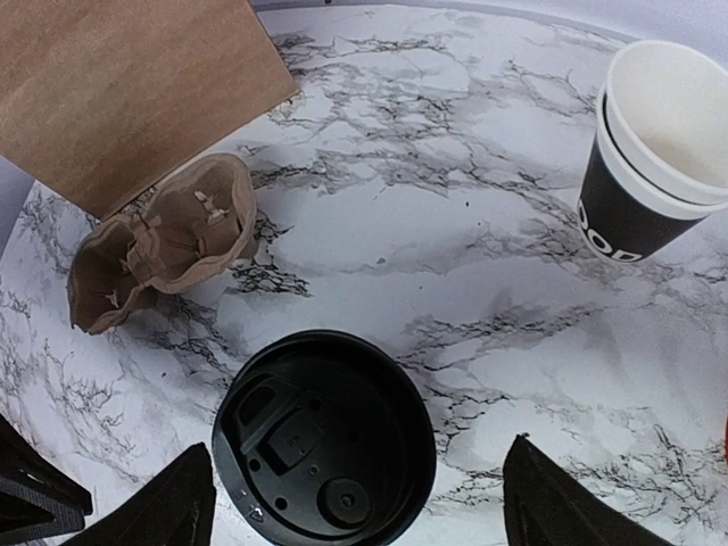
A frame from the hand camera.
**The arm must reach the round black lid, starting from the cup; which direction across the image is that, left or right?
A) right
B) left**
B

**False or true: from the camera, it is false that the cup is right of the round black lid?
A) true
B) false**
B

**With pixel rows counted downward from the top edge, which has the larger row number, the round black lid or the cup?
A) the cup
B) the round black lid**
B

